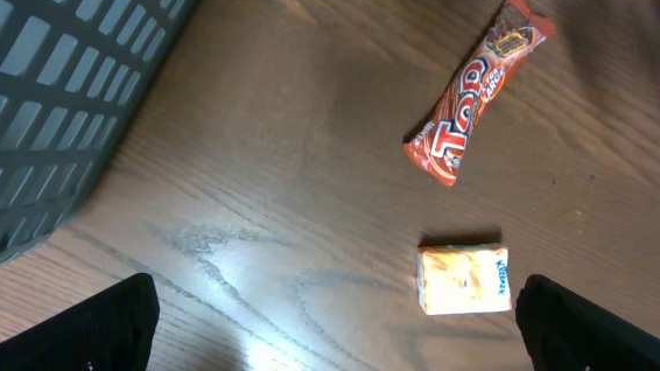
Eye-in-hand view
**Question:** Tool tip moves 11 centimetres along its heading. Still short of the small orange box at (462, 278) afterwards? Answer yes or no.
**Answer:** Yes

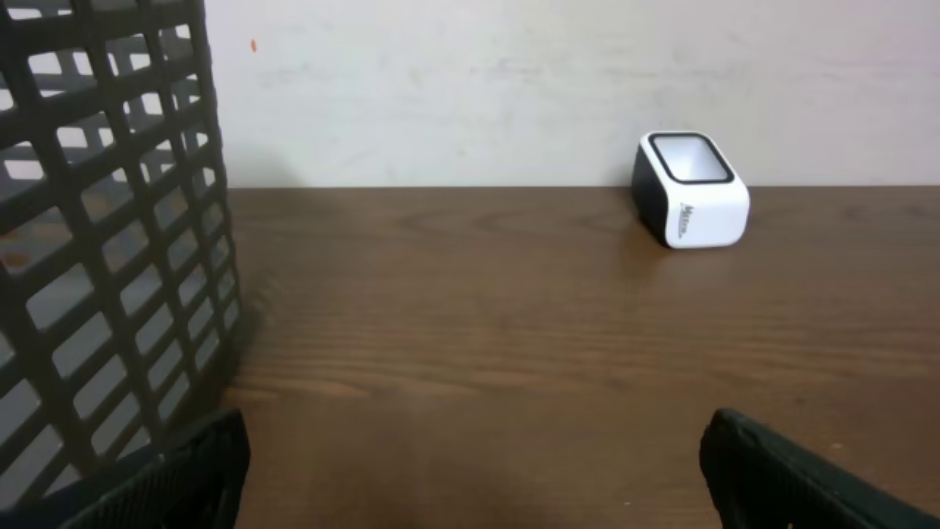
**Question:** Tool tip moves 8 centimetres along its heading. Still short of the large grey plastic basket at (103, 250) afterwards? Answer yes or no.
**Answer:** Yes

